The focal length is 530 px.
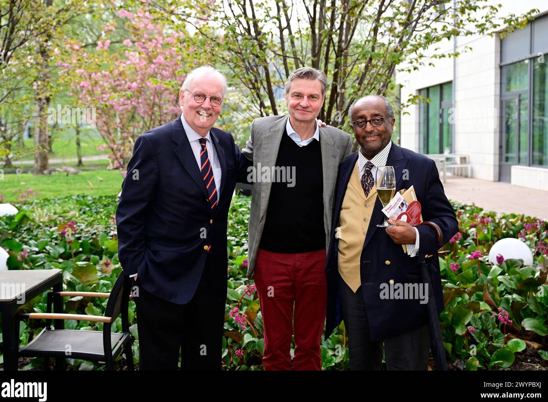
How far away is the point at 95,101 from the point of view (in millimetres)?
11328

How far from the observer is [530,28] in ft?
50.4

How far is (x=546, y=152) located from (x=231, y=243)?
40.4ft

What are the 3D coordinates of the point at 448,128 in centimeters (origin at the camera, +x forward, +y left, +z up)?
(2273, -753, 313)

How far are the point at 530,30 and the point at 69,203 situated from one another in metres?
13.7

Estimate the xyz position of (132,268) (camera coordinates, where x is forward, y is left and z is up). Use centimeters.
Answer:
(287, 77, -37)

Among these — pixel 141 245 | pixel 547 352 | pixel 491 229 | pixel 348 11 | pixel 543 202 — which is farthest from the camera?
pixel 543 202

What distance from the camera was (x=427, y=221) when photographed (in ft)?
9.11

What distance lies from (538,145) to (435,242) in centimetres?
1503

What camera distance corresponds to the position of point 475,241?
21.8 feet

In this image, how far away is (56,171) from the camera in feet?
82.0

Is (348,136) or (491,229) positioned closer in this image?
(348,136)

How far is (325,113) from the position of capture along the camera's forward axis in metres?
6.03

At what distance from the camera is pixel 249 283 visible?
17.3ft

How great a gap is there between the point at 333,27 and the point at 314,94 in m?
2.86

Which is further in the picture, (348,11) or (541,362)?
(348,11)

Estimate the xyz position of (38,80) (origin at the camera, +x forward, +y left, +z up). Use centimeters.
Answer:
(867, 390, 199)

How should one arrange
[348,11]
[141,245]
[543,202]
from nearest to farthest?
1. [141,245]
2. [348,11]
3. [543,202]

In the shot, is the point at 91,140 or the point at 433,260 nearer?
the point at 433,260

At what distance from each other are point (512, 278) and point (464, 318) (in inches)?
42.5

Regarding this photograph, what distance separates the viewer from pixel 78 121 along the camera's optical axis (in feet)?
46.0

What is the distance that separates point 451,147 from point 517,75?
5.81 meters

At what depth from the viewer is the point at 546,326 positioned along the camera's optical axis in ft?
13.6
